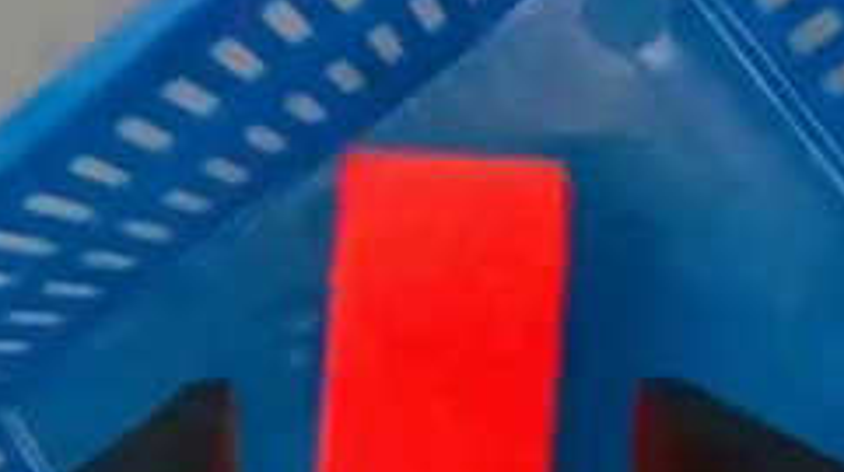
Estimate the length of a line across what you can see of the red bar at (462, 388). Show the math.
True size ≈ 2.8 cm
Opposite edges: (323, 378), (554, 395)
Apparent size = √((554 − 323)² + (395 − 378)²) = 232 px
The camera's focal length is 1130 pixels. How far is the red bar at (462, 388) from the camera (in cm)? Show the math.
Distance = focal length × true size / apparent size = 1130 × 2.8 / 232 = 13.6 cm
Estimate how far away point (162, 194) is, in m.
0.157
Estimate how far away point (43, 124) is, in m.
0.126
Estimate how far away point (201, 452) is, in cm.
8.7
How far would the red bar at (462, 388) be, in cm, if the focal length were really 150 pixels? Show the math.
Distance = focal length × true size / apparent size = 150 × 2.8 / 232 = 1.8 cm
